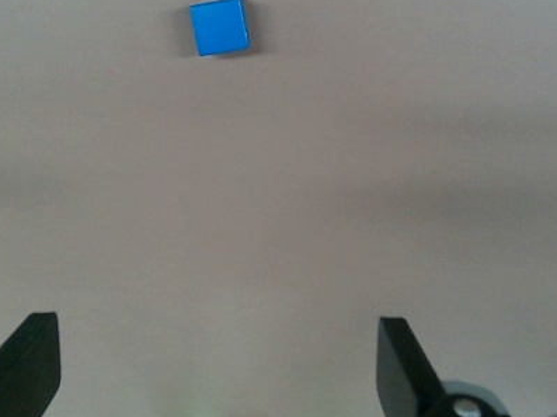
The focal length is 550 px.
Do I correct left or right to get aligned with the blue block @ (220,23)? left
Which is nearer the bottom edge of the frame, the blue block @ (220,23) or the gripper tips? the gripper tips
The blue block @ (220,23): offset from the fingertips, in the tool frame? left by 2.3 cm, then up by 12.1 cm, then forward by 37.3 cm
